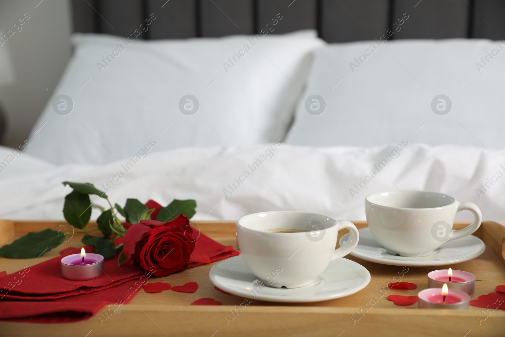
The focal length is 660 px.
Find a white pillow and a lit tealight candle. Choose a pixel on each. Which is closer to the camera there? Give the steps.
White pillow: pixel (160, 89), depth ≈ 129.0 cm
Lit tealight candle: pixel (443, 298), depth ≈ 56.0 cm
Comparison: 56.0 < 129.0
Answer: lit tealight candle
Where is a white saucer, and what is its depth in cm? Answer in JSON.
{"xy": [316, 291], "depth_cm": 57.1}
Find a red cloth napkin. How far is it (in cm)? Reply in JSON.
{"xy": [201, 243], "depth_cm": 72.8}
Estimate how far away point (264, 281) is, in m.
0.59
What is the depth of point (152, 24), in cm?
159.2
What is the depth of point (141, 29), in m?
1.60
